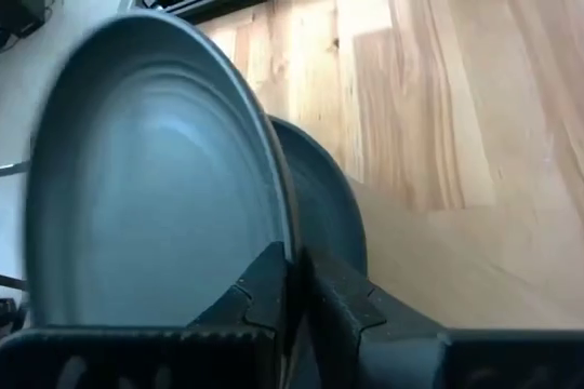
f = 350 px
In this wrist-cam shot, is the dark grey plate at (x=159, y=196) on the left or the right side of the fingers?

The dark grey plate at (x=159, y=196)? left.

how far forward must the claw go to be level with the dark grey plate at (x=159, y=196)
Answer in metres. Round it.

I'd say 0.03 m.

